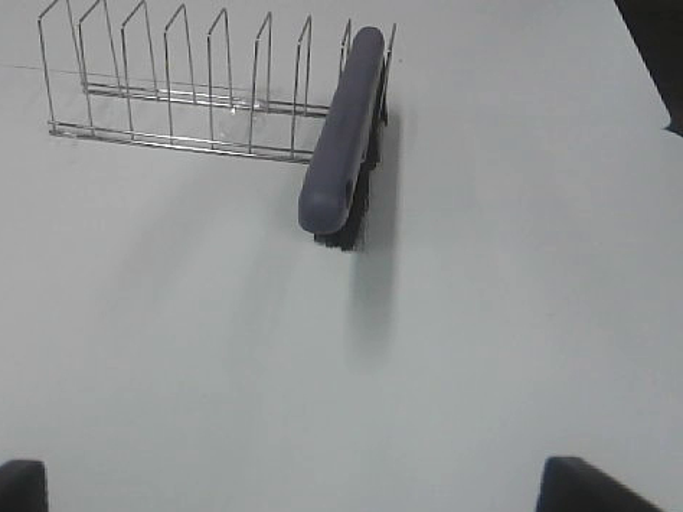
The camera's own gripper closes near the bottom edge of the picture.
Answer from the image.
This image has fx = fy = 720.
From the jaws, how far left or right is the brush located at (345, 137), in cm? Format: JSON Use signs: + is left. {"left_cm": -4.1}
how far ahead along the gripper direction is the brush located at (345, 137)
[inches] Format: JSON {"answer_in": 14.0}
